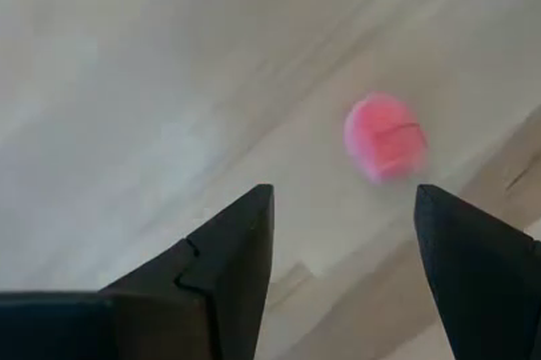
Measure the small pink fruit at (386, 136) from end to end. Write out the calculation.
Actual span ≈ 3.2 cm
Edge pixels: (353, 157), (415, 119)
Span in pixels = √((415 − 353)² + (157 − 119)²) = 73 px
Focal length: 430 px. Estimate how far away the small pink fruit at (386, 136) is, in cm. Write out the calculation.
Distance from the camera = focal length × actual span / span in pixels = 430 × 3.2 / 73 = 18.8 cm
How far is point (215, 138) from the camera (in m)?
0.20
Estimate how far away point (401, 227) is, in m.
0.21
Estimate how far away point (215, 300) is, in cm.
6.0
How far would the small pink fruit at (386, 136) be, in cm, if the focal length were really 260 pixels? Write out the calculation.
Distance from the camera = focal length × actual span / span in pixels = 260 × 3.2 / 73 = 11.4 cm
